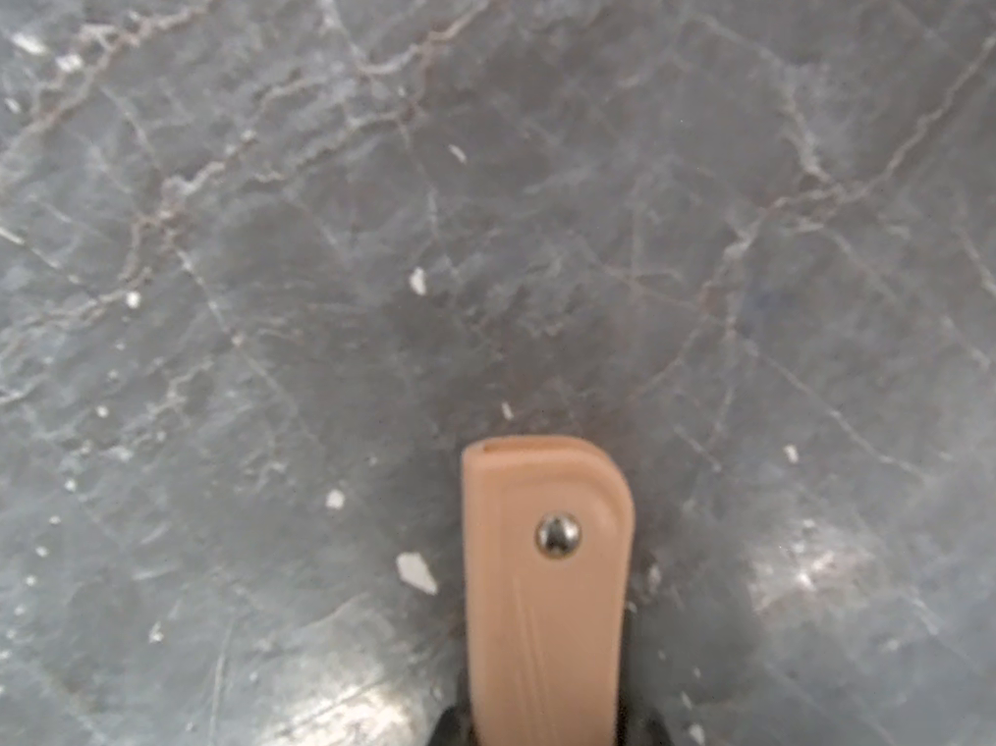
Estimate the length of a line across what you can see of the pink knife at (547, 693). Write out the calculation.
Physical size ~ 1.9 cm
Edge pixels: (470, 693), (618, 693)
Apparent size = 618 - 470 = 148 px
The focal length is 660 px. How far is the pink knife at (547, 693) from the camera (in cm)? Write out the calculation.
Distance = focal length * physical size / apparent size = 660 * 1.9 / 148 = 8.5 cm
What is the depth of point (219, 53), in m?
0.081
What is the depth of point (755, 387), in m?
0.087
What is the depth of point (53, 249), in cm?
8.5
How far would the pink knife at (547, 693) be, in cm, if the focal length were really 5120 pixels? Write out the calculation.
Distance = focal length * physical size / apparent size = 5120 * 1.9 / 148 = 65.7 cm
